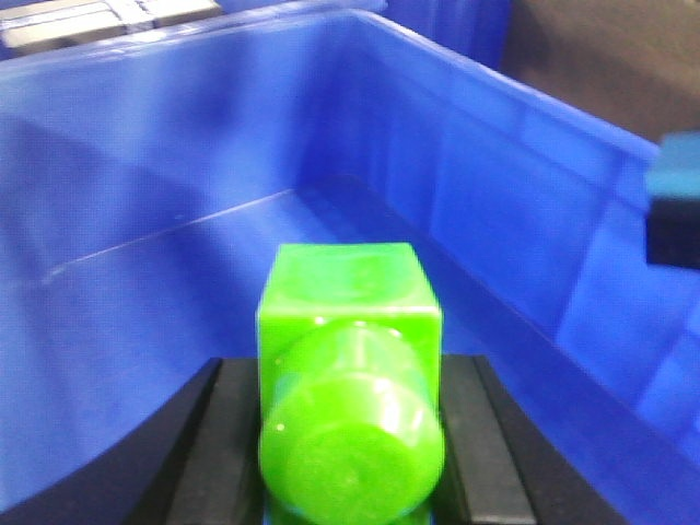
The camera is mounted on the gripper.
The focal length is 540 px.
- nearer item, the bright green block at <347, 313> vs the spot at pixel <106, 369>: the bright green block at <347, 313>
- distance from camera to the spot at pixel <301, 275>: 108 mm
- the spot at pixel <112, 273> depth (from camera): 433 mm
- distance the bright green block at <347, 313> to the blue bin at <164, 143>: 372 mm
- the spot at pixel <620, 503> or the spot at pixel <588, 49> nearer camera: the spot at pixel <620, 503>
